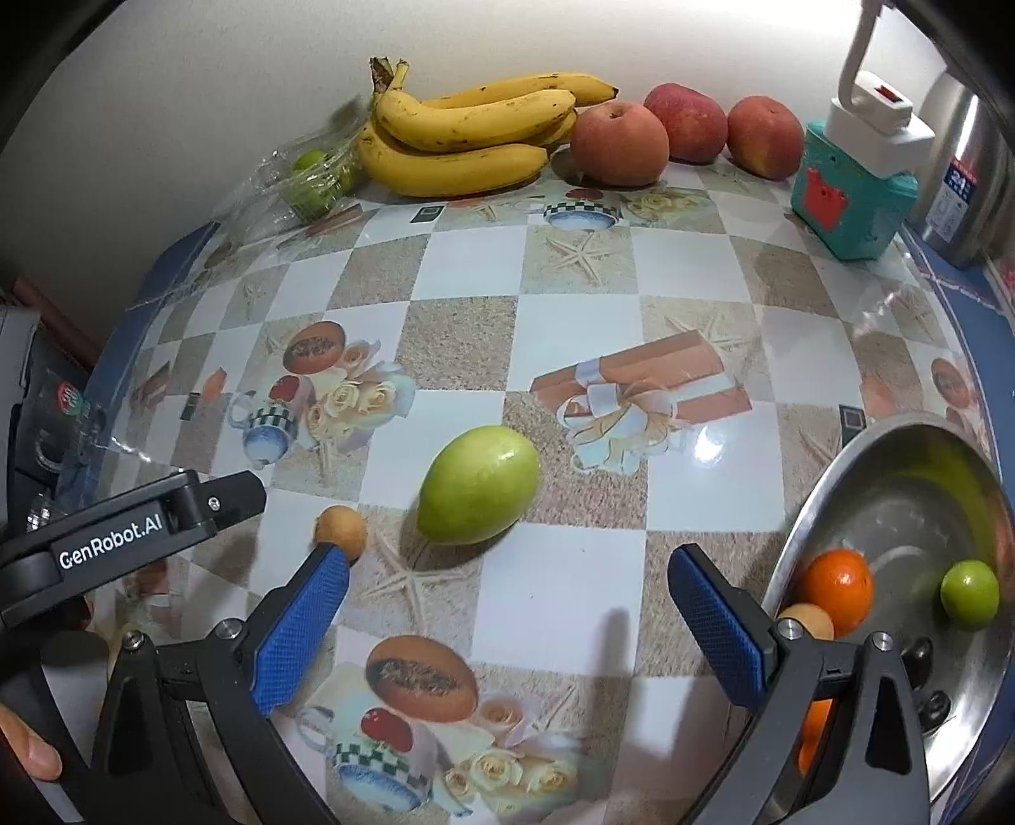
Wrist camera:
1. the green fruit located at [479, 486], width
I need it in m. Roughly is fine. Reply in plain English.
Width-wise, the green fruit located at [479, 486] comes in at 0.04 metres.
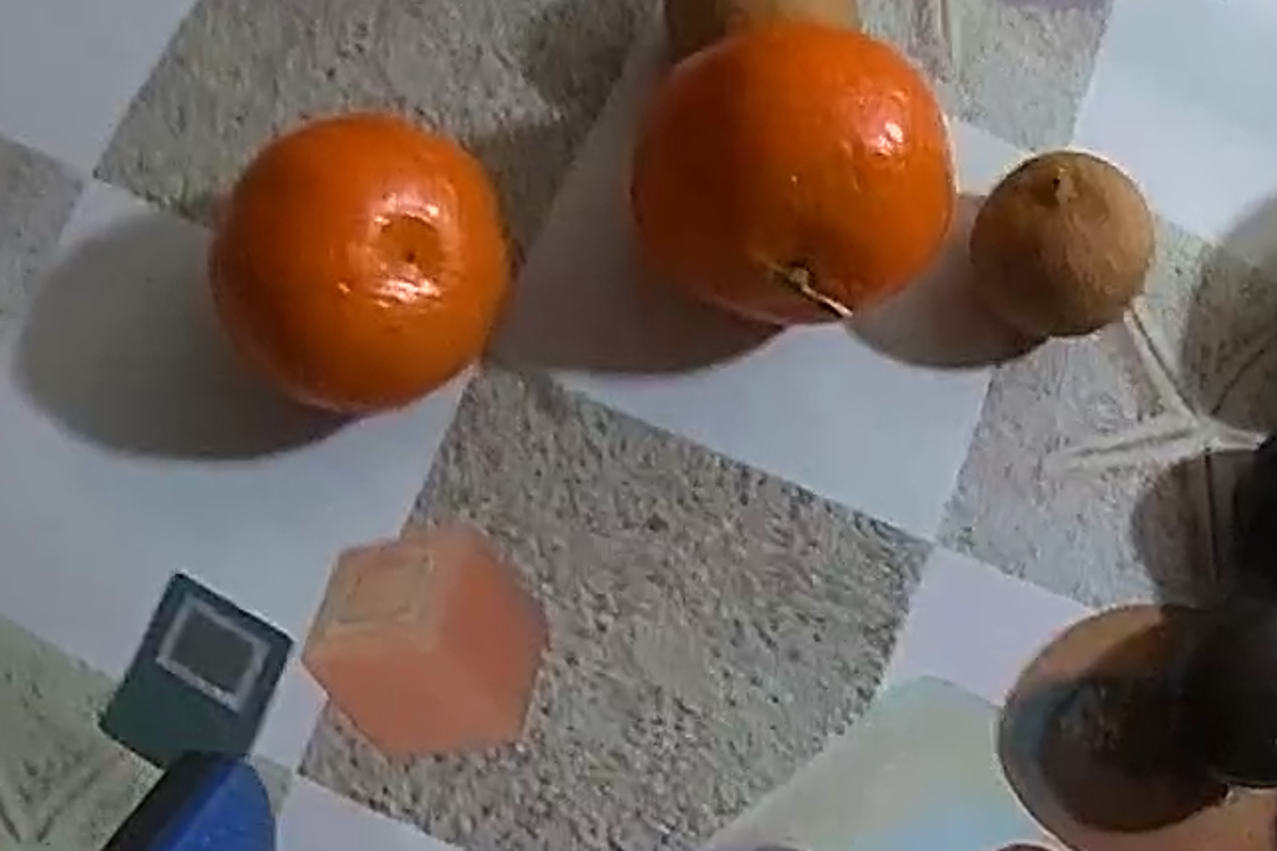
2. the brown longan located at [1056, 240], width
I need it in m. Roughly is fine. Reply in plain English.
Width-wise, the brown longan located at [1056, 240] comes in at 0.03 metres.
